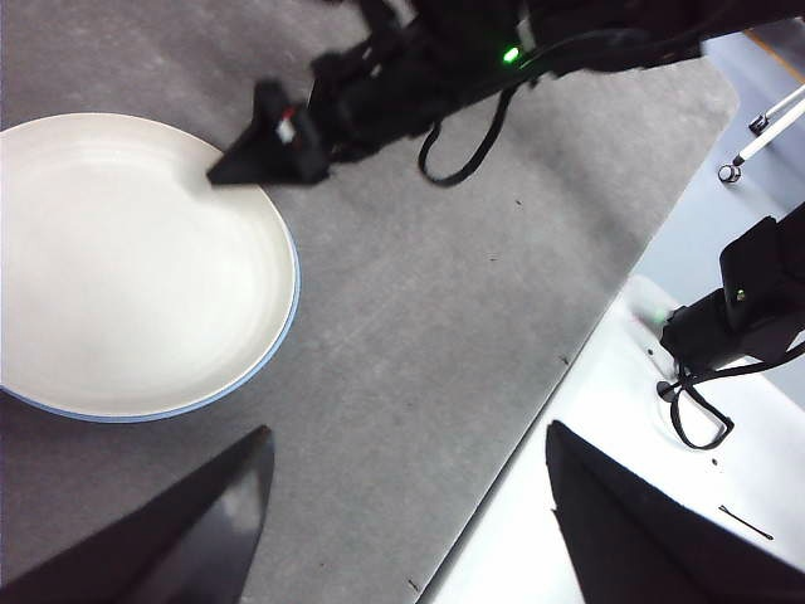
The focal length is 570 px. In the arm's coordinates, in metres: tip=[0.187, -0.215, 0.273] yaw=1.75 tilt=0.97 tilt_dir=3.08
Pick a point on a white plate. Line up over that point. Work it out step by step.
White plate: pixel (126, 264)
Spot straight below the gripper: (268, 584)
Offset right in the image ~ -0.111 m
Offset up in the image ~ 0.167 m
Image right, in the arm's axes = (cos(yaw), sin(yaw)) = (cos(1.75), sin(1.75)) = (-0.178, 0.984)
Image up, in the arm's axes = (-sin(yaw), cos(yaw)) = (-0.984, -0.178)
Move = offset right * image right + offset up * image up = -0.111 * (-0.178, 0.984) + 0.167 * (-0.984, -0.178) = (-0.145, -0.139) m
New position = tip + move = (0.187, -0.215) + (-0.145, -0.139) = (0.042, -0.354) m
Length of the move = sqrt((-0.145)**2 + (-0.139)**2) = 0.201 m
Lined up before the move (within 0.02 m)? 0.201 >= 0.02, so no
